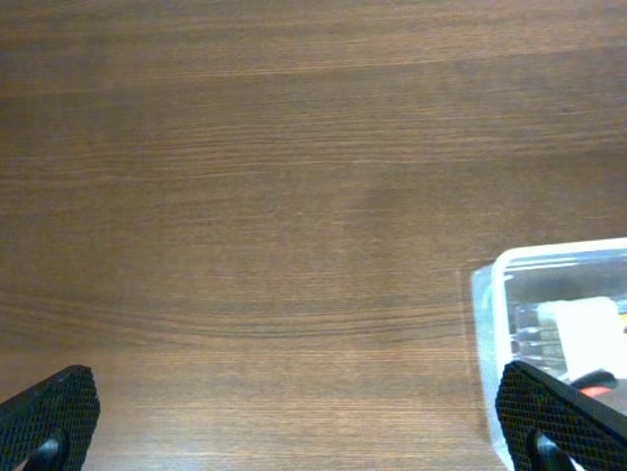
gripper advance to level with the container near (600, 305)	21.9 cm.
the container L-R distance from jaws	25.0 cm to the right.
